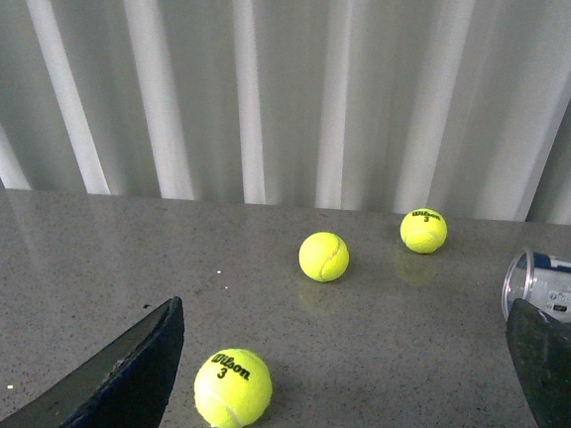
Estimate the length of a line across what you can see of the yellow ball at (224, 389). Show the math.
True span ≈ 6.5 cm
Edge pixels: (194, 389), (272, 389)
Span in the image = 272 − 194 = 78 px
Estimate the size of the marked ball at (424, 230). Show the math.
True span ≈ 6.7 cm
Edge pixels: (400, 230), (446, 230)
Span in the image = 446 − 400 = 46 px
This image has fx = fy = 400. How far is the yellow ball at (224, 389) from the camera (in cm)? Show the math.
Distance from the camera = focal length × true span ÷ span in the image = 400 × 6.5 ÷ 78 = 33.3 cm
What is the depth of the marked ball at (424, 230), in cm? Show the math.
Distance from the camera = focal length × true span ÷ span in the image = 400 × 6.7 ÷ 46 = 58.3 cm
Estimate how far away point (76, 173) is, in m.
0.737
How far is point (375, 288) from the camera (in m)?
0.531
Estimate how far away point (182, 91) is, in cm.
61.9
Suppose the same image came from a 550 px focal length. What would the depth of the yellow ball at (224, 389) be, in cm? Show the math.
Distance from the camera = focal length × true span ÷ span in the image = 550 × 6.5 ÷ 78 = 45.8 cm
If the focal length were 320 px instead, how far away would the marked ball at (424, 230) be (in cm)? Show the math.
Distance from the camera = focal length × true span ÷ span in the image = 320 × 6.7 ÷ 46 = 46.6 cm
